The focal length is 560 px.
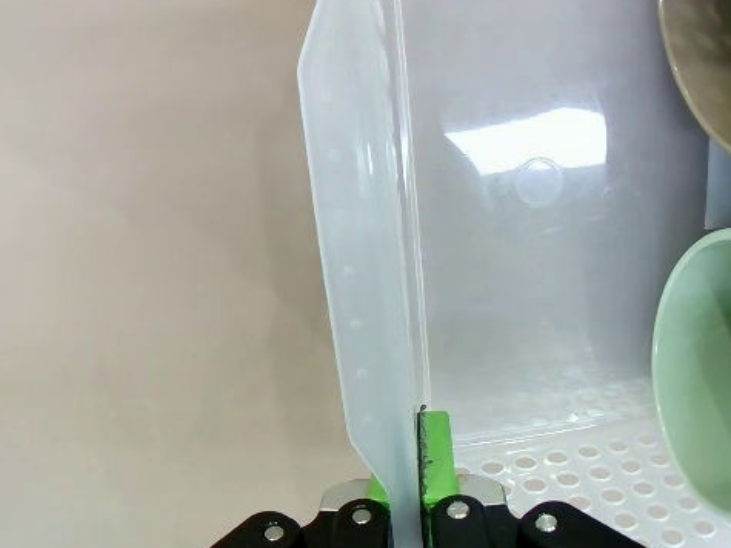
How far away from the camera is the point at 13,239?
0.17 m

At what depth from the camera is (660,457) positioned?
0.19m

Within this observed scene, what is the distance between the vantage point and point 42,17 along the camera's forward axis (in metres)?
0.15

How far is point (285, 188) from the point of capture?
177mm

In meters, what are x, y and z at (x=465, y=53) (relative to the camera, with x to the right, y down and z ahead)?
(0.033, -0.074, 0.175)

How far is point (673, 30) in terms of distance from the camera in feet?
0.52

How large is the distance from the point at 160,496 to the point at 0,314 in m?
0.10

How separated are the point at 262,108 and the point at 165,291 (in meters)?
0.07

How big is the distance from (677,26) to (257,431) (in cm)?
21.2

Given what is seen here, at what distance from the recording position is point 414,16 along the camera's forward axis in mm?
172

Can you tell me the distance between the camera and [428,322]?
206mm

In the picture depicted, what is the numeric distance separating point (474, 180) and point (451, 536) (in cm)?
12.9

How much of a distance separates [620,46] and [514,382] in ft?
0.44

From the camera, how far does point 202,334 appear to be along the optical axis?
190 millimetres

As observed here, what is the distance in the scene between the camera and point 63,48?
0.506 ft

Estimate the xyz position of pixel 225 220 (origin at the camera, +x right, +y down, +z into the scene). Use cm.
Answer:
(-4.6, -1.7, 17.9)

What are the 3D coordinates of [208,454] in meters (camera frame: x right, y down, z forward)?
(-0.062, 0.070, 0.205)

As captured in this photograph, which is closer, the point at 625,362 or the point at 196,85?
the point at 196,85

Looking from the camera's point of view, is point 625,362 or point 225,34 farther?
point 625,362

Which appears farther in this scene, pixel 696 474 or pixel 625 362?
pixel 625 362

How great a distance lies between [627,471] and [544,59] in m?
0.16
